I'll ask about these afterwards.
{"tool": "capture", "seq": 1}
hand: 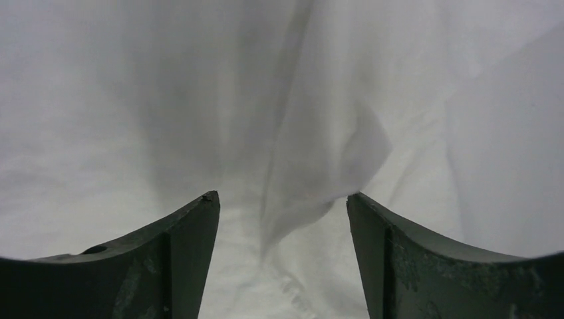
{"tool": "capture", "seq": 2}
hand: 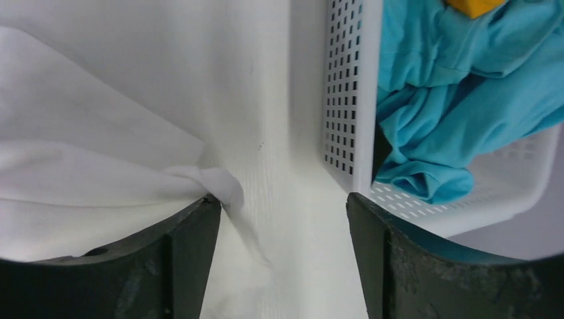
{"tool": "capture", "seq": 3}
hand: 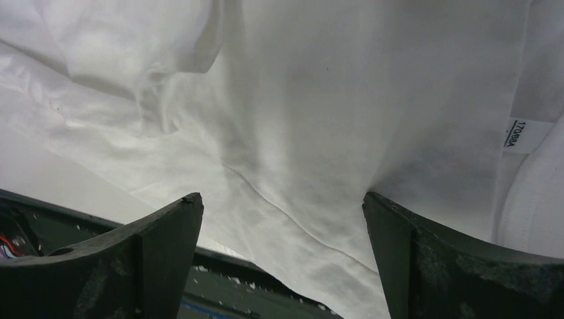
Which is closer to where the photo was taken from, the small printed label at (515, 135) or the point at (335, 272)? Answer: The small printed label at (515, 135)
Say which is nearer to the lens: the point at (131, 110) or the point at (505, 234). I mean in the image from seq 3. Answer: The point at (505, 234)
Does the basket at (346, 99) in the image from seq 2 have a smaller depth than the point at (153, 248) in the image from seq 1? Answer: No
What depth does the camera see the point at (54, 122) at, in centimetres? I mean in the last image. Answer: Roughly 23.4 cm
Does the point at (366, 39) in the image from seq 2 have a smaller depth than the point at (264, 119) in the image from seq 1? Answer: No
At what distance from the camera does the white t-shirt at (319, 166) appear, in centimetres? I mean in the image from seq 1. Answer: Roughly 16.8 cm
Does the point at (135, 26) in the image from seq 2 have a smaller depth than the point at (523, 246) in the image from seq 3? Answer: No
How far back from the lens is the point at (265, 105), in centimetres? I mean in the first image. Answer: Roughly 15.4 cm
